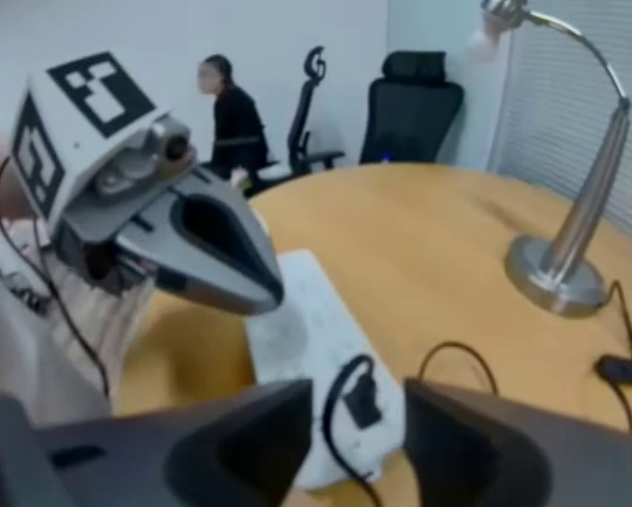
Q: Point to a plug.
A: (x=358, y=401)
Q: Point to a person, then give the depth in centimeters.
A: (x=232, y=116), 126 cm
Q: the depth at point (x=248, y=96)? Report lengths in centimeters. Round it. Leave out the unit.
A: 131
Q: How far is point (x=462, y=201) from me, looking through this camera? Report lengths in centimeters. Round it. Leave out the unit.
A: 48
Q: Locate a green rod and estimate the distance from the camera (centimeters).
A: No green rod in view
